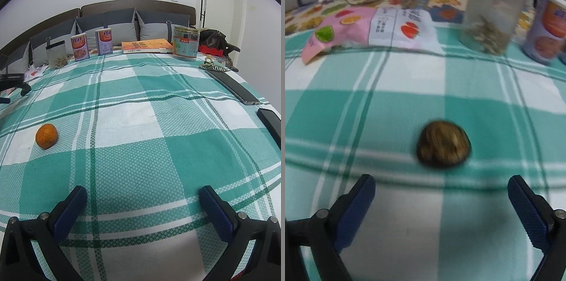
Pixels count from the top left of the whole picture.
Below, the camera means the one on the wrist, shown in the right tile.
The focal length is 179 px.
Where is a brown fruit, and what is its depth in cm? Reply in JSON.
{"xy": [443, 147], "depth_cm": 12.5}
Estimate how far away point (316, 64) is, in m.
0.20
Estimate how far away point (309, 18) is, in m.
0.52
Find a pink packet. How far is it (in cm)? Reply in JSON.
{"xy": [339, 32], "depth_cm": 19.2}
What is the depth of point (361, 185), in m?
0.09
